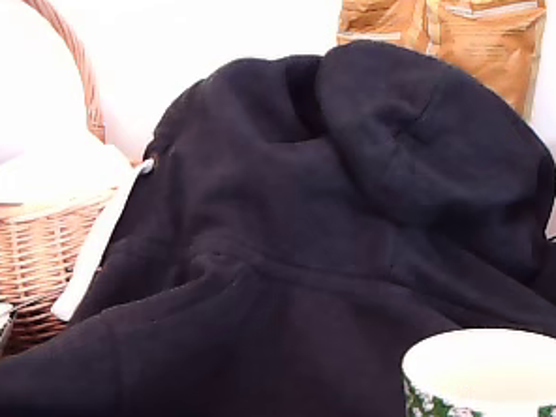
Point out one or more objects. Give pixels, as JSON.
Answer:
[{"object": "basket", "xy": [8, 203]}]

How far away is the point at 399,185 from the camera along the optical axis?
54.8 cm

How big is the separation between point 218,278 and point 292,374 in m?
0.07

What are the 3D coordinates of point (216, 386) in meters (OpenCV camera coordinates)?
(-0.036, 0.105, 0.493)

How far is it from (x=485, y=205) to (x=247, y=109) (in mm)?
168

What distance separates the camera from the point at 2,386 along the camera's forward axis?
440 mm

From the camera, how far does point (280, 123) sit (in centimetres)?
57.4

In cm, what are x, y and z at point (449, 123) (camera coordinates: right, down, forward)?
(11.2, -5.5, 56.9)

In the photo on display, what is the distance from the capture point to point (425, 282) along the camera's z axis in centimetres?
54.6

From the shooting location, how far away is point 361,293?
21.13 inches

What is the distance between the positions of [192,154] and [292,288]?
120 mm

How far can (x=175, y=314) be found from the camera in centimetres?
48.8

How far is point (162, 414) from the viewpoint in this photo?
47.0 cm

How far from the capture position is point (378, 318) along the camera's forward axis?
0.53 m
